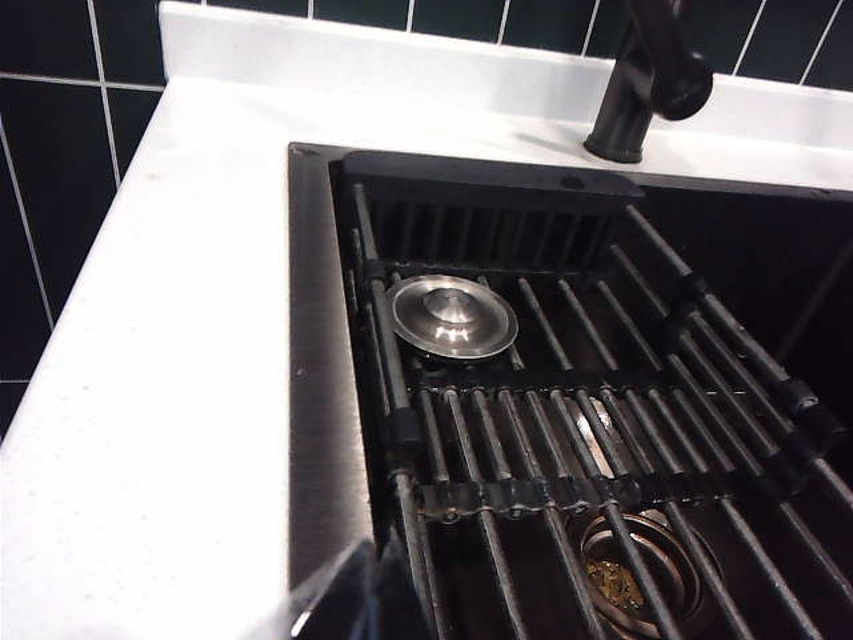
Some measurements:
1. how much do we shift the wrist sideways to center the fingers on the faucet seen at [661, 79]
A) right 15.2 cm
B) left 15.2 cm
A) right 15.2 cm
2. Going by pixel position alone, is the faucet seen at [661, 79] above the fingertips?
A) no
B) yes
B) yes
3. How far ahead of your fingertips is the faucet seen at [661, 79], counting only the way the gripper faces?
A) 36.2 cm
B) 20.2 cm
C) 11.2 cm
A) 36.2 cm
